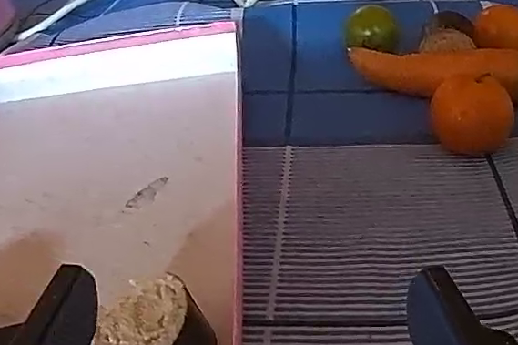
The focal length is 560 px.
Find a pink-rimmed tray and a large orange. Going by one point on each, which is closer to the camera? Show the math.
Pink-rimmed tray: pixel (100, 153), depth ≈ 27.2 cm
Large orange: pixel (470, 108), depth ≈ 23.1 cm
Compare the depths: 23.1 < 27.2
Closer to the camera: large orange
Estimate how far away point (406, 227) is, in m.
0.21
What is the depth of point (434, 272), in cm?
10.6
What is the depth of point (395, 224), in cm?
21.2
